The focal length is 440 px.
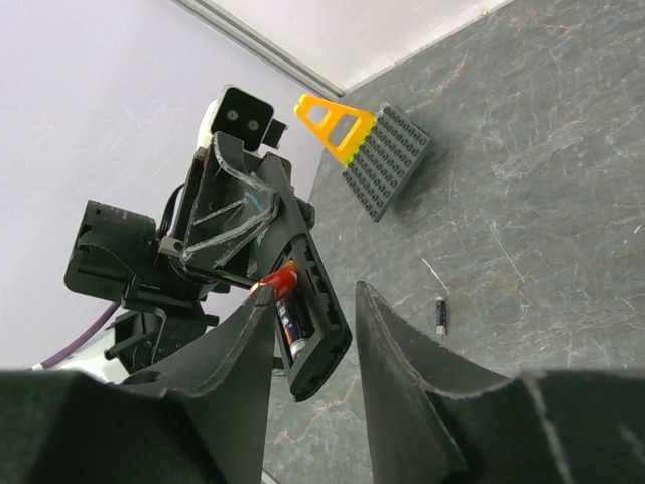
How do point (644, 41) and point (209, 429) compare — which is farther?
point (644, 41)

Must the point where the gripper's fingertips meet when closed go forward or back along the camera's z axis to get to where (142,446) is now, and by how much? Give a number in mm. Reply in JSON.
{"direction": "back", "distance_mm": 106}

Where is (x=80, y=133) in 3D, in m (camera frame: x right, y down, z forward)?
(-0.390, -0.174, 0.694)

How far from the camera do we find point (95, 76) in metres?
0.709

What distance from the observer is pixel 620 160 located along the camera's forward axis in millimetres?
388

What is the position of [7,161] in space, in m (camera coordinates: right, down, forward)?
(-0.469, -0.119, 0.640)

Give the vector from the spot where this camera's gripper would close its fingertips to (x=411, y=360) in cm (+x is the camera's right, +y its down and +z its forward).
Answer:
(1.9, 0.5, -6.7)

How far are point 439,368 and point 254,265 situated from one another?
7.98 inches

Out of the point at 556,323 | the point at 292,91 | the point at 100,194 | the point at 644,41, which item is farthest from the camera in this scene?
the point at 292,91

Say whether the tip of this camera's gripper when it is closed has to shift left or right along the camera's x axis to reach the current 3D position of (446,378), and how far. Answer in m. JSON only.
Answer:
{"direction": "right", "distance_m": 0.023}

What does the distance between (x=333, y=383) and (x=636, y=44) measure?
511 mm

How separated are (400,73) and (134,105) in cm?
46.2

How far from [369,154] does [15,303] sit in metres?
0.564

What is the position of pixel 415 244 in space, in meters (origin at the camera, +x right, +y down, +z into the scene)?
(0.120, 0.003, 0.563)

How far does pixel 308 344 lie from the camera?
6.28 inches

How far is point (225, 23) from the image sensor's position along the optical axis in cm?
81.3

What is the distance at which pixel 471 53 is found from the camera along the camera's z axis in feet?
2.022

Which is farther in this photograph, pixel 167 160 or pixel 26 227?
pixel 167 160

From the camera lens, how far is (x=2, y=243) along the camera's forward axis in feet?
2.067

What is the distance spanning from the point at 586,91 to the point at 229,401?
50.2 cm

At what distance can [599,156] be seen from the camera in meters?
0.406

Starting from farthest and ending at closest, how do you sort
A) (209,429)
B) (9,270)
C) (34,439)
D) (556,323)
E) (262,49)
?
(262,49) > (9,270) > (556,323) > (209,429) > (34,439)

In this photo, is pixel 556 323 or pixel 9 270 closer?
pixel 556 323

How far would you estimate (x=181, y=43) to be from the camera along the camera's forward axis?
0.789 meters

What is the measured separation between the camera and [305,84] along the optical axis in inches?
36.30

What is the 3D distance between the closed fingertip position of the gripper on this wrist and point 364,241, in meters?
0.512

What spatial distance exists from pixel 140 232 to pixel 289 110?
2.055 ft
